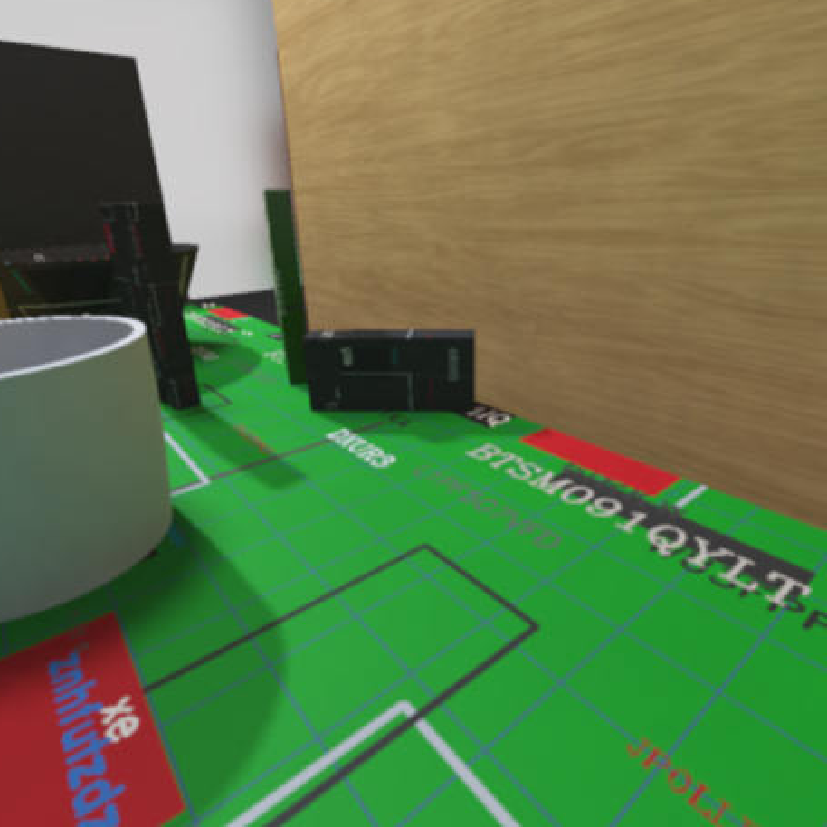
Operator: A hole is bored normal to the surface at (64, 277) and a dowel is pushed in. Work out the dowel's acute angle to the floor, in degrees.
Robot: 22
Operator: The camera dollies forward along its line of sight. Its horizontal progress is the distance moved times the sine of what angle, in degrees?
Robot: 68
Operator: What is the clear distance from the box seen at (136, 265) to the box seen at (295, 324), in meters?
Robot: 0.06
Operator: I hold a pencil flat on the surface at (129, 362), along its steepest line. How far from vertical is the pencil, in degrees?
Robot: 1
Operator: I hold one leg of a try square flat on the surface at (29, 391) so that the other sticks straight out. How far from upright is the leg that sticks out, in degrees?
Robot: 89
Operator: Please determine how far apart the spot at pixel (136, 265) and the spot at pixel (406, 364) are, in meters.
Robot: 0.18
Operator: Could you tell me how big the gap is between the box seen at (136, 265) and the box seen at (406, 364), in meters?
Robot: 0.08
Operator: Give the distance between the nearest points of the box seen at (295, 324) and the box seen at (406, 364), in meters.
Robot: 0.04
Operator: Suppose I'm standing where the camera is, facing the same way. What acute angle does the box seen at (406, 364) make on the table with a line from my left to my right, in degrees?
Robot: 6
